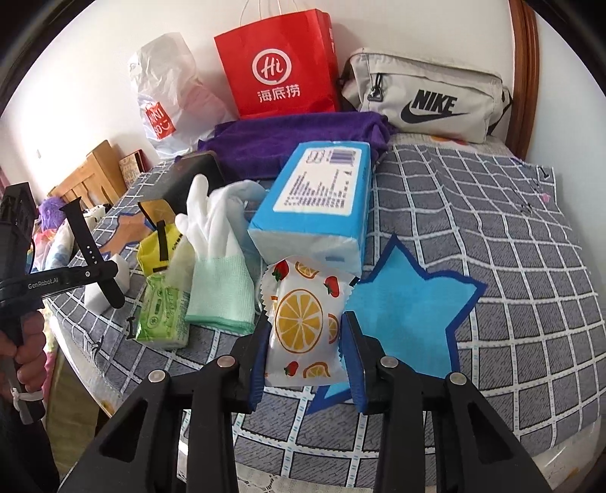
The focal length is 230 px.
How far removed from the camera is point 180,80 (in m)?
0.330

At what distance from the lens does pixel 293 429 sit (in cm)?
12.5

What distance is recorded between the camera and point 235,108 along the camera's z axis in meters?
0.478

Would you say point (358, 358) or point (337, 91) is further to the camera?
point (337, 91)

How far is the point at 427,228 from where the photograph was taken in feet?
0.712

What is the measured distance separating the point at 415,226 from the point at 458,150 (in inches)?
9.54

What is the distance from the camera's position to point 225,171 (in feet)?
1.080

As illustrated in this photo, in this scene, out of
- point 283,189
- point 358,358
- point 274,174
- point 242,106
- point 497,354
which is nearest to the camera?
point 358,358

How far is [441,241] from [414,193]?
0.286 feet

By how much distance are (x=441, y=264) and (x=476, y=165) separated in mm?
253

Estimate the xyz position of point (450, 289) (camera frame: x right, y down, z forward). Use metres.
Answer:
(0.116, 0.025, 0.164)

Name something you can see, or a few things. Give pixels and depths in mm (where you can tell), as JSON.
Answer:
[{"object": "purple towel", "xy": [295, 140]}, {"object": "blue tissue pack", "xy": [318, 205], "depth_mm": 180}, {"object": "Nike pouch", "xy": [428, 102], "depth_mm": 321}, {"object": "orange-print snack packet", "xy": [303, 322], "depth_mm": 105}, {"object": "red bag", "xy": [280, 65], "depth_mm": 344}]

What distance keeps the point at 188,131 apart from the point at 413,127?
0.485 meters

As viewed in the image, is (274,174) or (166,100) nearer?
(274,174)

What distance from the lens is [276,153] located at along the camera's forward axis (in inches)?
14.67

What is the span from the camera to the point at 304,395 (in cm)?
14.3

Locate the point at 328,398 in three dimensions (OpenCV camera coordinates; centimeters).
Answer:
(1.4, 9.4, 13.7)

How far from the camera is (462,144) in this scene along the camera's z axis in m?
0.338
